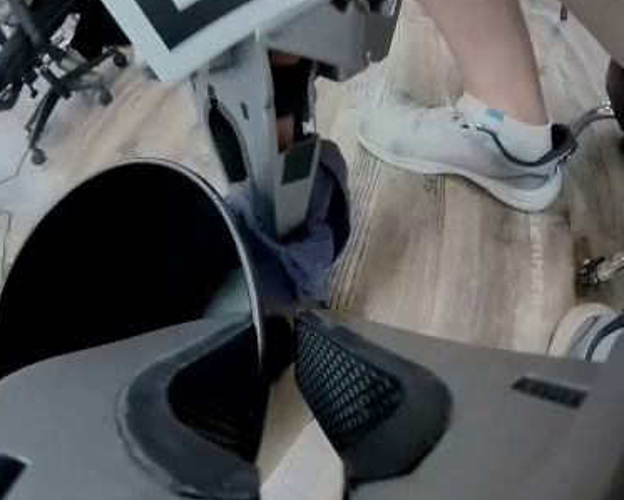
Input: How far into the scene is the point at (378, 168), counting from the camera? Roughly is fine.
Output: The camera is separated from the point at (378, 168) by 0.38 m.
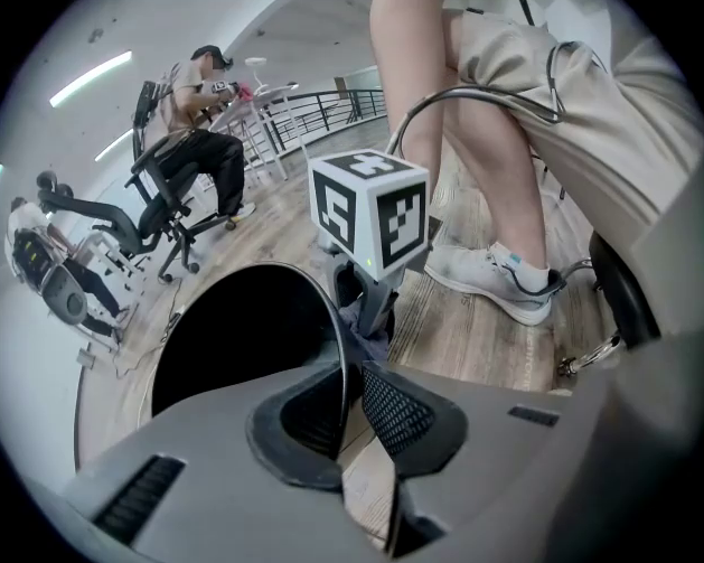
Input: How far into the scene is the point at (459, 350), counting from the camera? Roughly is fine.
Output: The camera is separated from the point at (459, 350) by 0.28 m.
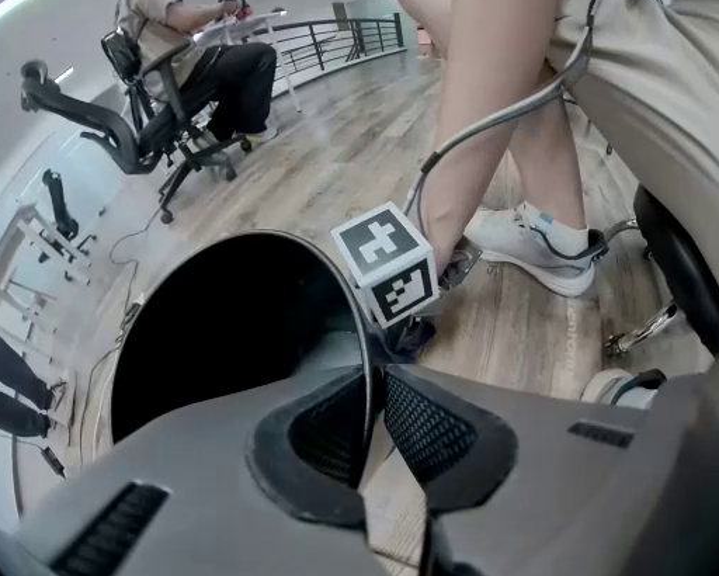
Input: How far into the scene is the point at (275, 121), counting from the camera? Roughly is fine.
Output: The camera is separated from the point at (275, 121) by 1.23 m.
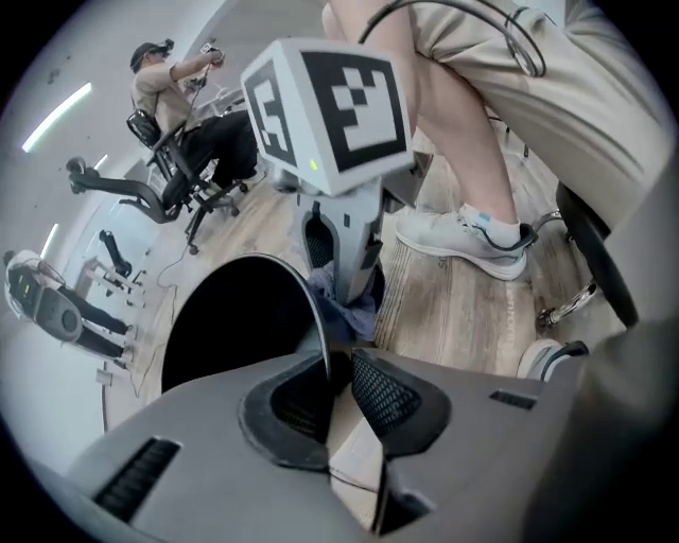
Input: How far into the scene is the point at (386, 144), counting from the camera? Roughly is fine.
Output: The camera is separated from the point at (386, 144) by 0.07 m.
